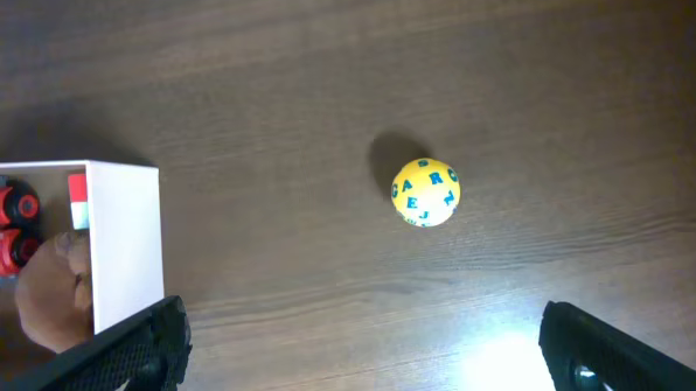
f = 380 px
<question>With the camera turning rightward, would whatever is at the centre of the current view leave the shot later or earlier than the brown plush?
a) earlier b) later</question>
<answer>b</answer>
<question>If someone pokes the left side of the brown plush from the camera's perspective, does it slide farther or closer with respect to the ball?
a) farther b) closer</question>
<answer>b</answer>
<question>If the image is revealed gradually from the bottom up, which of the brown plush or the ball appears first?
a) the brown plush b) the ball</question>
<answer>a</answer>
